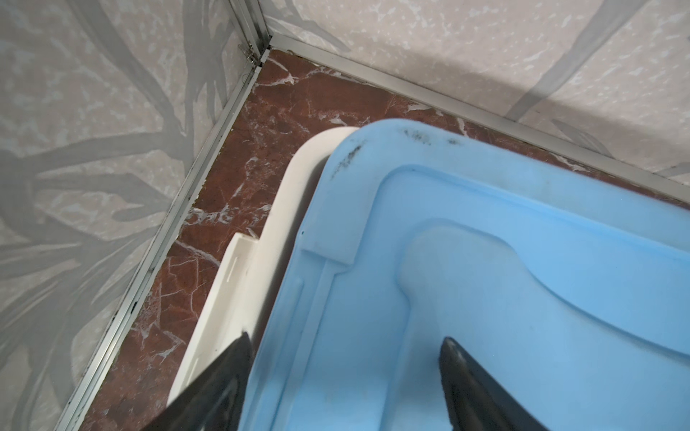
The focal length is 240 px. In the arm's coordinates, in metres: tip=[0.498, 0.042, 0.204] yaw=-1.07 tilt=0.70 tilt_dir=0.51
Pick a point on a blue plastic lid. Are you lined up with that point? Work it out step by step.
Blue plastic lid: pixel (456, 238)
Where the gripper would land, going straight down: (341, 353)
Gap right in the image ≈ 0.051 m
Gap up in the image ≈ 0.043 m
Image right, in the arm's axes = (cos(yaw), sin(yaw)) = (cos(-1.07), sin(-1.07)) = (0.480, -0.877)
Image up, in the arm's axes = (-sin(yaw), cos(yaw)) = (0.877, 0.480)
Move = gap right × image right + gap up × image up = 0.051 × (0.480, -0.877) + 0.043 × (0.877, 0.480) = (0.062, -0.024) m
Goal = tip + move = (0.498, 0.042) + (0.062, -0.024) = (0.560, 0.018) m
Distance to move = √(0.062² + (-0.024)²) = 0.066 m
Lined up (within 0.02 m)? 0.066 ≥ 0.02, so no
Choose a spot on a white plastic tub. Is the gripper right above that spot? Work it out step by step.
White plastic tub: pixel (245, 316)
Where the gripper would land, going straight down: (341, 353)
Gap right in the image ≈ -0.047 m
Gap up in the image ≈ 0.011 m
Image right, in the arm's axes = (cos(yaw), sin(yaw)) = (cos(-1.07), sin(-1.07)) = (0.480, -0.877)
Image up, in the arm's axes = (-sin(yaw), cos(yaw)) = (0.877, 0.480)
Move = gap right × image right + gap up × image up = -0.047 × (0.480, -0.877) + 0.011 × (0.877, 0.480) = (-0.013, 0.046) m
Goal = tip + move = (0.498, 0.042) + (-0.013, 0.046) = (0.485, 0.088) m
Distance to move = √((-0.013)² + 0.046²) = 0.048 m
Lined up (within 0.02 m)? 0.048 ≥ 0.02, so no
